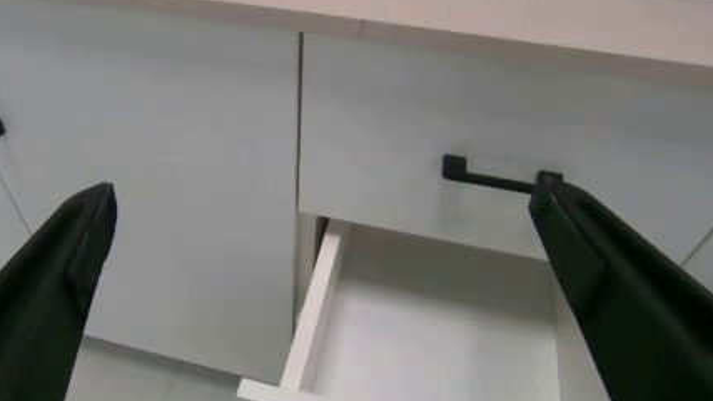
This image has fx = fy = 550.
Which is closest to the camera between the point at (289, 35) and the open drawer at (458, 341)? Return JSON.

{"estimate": "point at (289, 35)"}

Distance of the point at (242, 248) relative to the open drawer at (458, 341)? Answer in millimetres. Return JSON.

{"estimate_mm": 295}

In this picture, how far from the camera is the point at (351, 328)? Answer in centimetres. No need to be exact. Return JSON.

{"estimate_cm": 69}

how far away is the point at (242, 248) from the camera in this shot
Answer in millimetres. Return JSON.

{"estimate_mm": 652}

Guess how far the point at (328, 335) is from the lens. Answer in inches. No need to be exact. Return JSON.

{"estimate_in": 27}

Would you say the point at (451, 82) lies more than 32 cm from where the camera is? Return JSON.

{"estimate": true}

